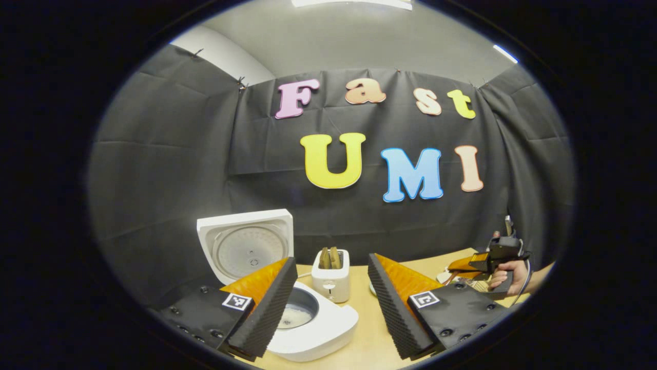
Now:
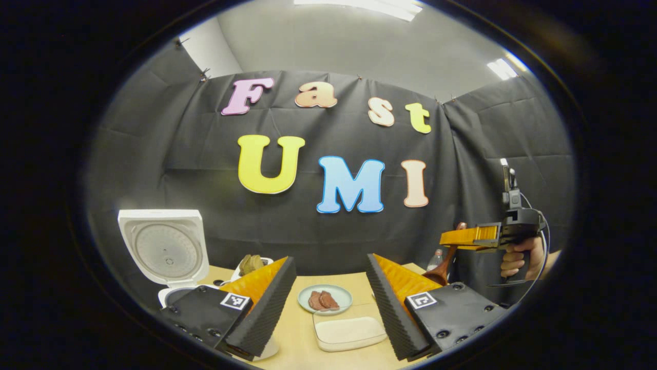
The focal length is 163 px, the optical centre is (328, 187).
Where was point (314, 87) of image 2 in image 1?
[360, 84]
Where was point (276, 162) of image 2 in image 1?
[341, 158]
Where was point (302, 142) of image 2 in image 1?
[362, 137]
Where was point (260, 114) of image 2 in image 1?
[316, 115]
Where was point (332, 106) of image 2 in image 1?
[383, 101]
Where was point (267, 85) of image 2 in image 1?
[314, 86]
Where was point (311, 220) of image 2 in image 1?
[378, 210]
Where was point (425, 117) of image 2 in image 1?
[467, 103]
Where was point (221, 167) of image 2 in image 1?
[288, 168]
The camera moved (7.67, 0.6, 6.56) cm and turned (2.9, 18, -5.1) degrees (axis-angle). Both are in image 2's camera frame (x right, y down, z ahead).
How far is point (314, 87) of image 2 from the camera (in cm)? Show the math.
Same point in image 1: (360, 84)
Lens distortion: too large to triangulate
Depth ≈ 86.7 cm
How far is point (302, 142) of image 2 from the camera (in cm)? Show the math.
Same point in image 1: (362, 137)
Lens distortion: too large to triangulate
Depth ≈ 81.0 cm
